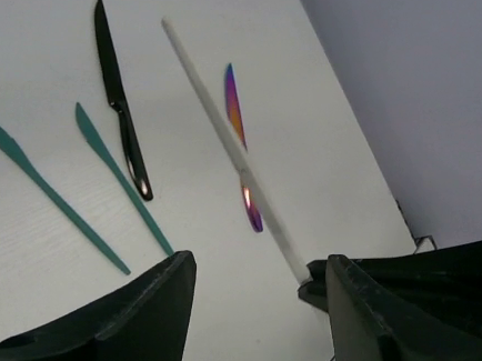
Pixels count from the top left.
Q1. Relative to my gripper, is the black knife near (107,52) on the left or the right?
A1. left

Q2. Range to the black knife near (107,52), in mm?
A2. 433

